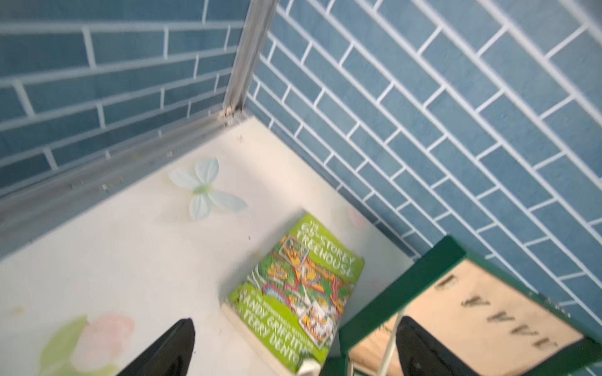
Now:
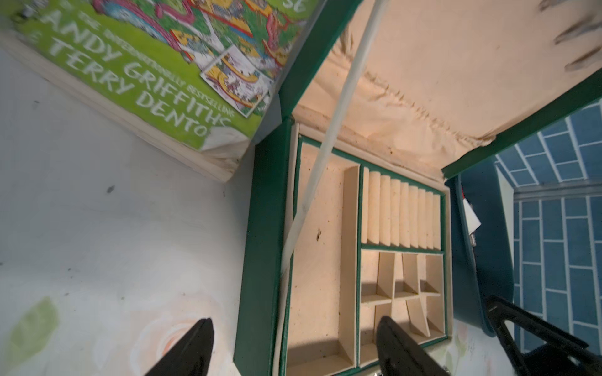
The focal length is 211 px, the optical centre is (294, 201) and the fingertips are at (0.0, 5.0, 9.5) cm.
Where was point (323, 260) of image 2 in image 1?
out of view
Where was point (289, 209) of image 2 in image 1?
out of view
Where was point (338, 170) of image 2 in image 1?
out of view
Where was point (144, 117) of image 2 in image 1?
[272, 351]
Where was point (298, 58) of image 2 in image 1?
[352, 321]
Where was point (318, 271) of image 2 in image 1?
out of view
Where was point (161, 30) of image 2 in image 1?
[284, 297]
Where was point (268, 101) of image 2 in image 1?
[332, 338]
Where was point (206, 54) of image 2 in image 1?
[302, 308]
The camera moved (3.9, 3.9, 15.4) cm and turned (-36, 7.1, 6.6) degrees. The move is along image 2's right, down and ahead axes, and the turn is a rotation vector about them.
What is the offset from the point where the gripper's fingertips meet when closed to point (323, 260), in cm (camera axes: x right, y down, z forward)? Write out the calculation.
Match in image 1: out of view, so can't triangulate
Depth by eye: about 16.6 cm
Right of the camera: about 2.3 cm
Down from the camera: about 4.4 cm
Offset = (right, down, depth) - fingertips = (2.3, 4.4, 16.6) - (0.0, 5.0, 9.5) = (2.3, -0.6, 7.1) cm
Between the fingers? no
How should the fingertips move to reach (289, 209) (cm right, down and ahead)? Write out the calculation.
Match in image 1: out of view, so can't triangulate
Depth by eye: about 13.4 cm
Right of the camera = (x - centre x) * depth / focal length = (289 - 294) * 13.4 / 211 = -0.3 cm
Down from the camera = (y - centre y) * depth / focal length = (209 - 201) * 13.4 / 211 = 0.5 cm
Offset = (right, down, depth) - fingertips = (-0.3, 0.5, 13.4) - (0.0, 5.0, 9.5) = (-0.3, -4.5, 3.9) cm
Between the fingers? no
